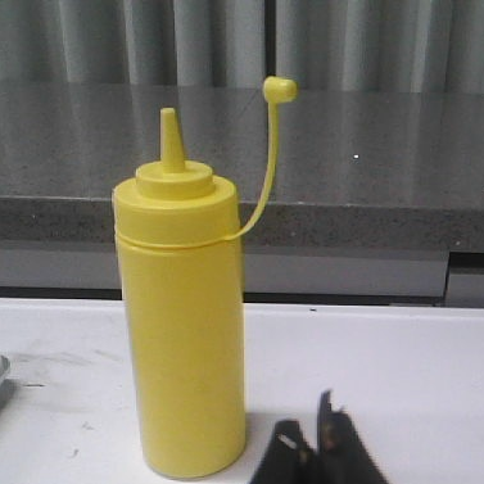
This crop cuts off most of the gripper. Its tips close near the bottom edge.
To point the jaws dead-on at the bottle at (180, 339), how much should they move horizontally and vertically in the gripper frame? left by 2.6 inches and down by 2.5 inches
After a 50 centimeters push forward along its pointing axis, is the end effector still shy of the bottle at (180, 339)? no
